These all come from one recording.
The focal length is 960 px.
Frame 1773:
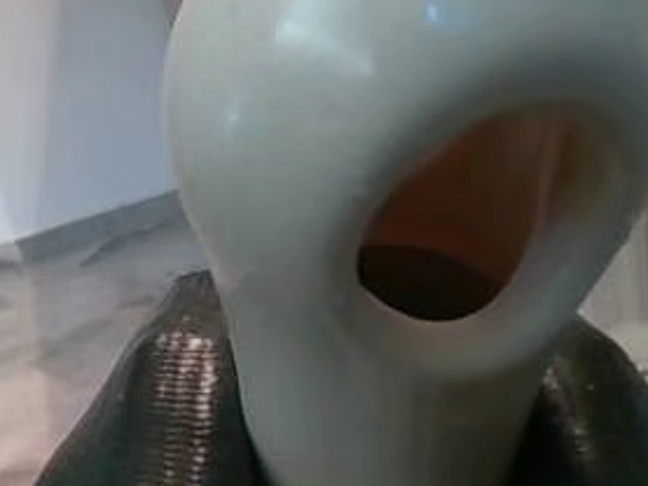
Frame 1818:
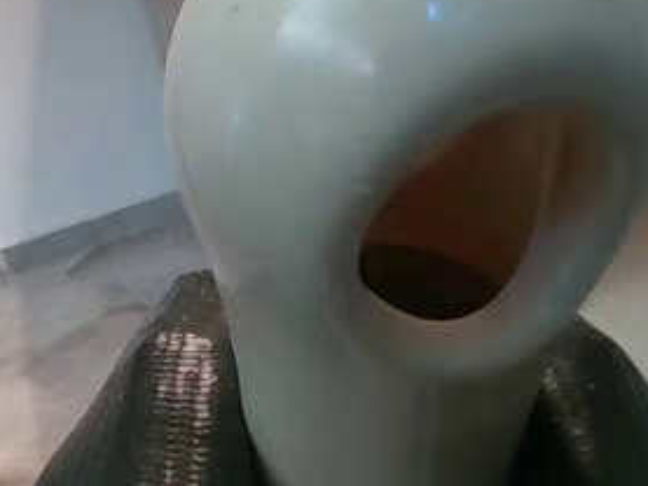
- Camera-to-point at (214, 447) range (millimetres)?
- The point at (214, 447) sits about 65 millimeters away.
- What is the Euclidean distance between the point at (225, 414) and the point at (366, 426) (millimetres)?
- 11 millimeters
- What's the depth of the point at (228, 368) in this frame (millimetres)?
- Close to 68 millimeters.
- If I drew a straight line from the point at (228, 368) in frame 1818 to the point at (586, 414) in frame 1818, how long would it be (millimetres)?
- It's about 26 millimeters.
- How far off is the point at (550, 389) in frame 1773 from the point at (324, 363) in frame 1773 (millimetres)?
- 22 millimeters or so.
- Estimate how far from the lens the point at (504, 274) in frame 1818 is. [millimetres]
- Roughly 63 millimeters.
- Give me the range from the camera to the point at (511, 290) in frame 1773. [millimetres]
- It's 61 millimeters away.
